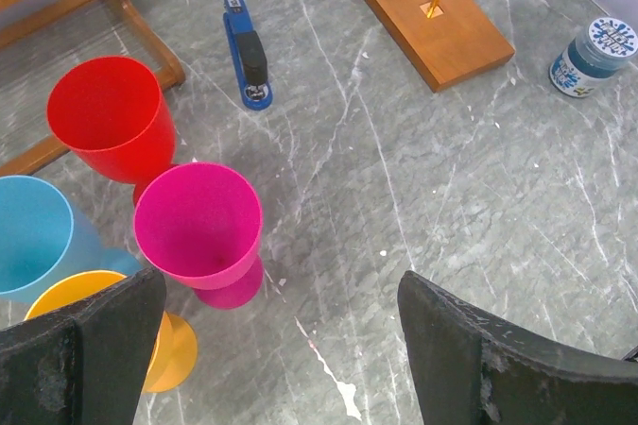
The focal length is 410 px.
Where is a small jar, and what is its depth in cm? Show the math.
Pixel: (605, 44)
Edges: (575, 39), (611, 75)
Size in pixels = sqrt((611 - 575)**2 + (75 - 39)**2) = 51 px
True size ~ 6.1 cm
Distance from the camera = focal length * true size / size in pixels = 410 * 6.1 / 51 = 49.0 cm
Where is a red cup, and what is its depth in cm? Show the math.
Pixel: (110, 120)
Edges: (82, 159), (155, 77)
Size in pixels = sqrt((155 - 82)**2 + (159 - 77)**2) = 110 px
True size ~ 8.5 cm
Distance from the camera = focal length * true size / size in pixels = 410 * 8.5 / 110 = 31.7 cm
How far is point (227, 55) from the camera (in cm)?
51.7
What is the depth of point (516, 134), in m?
0.50
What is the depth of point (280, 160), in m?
0.47
